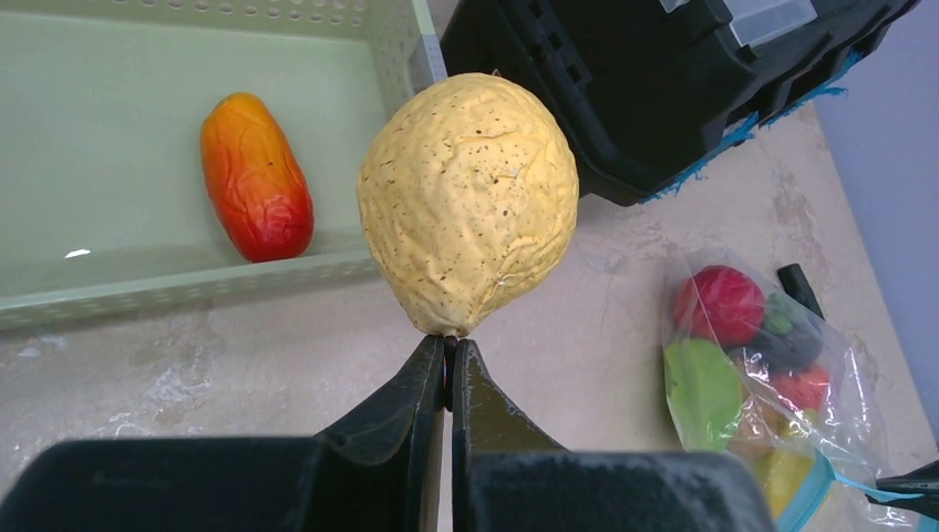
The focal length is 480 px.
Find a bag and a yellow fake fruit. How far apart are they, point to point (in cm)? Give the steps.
Bag: at (767, 390), depth ≈ 36.9 cm
Yellow fake fruit: at (467, 188), depth ≈ 13.2 cm
Gap in the image plane ≈ 25.8 cm
Depth gap = 36.9 - 13.2 = 23.7 cm
Total distance = sqrt(gap in the image plane^2 + depth gap^2) = sqrt(25.8^2 + 23.7^2) = 35.0 cm
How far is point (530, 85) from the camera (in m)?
0.322
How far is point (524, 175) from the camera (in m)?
0.137
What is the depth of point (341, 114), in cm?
36.0
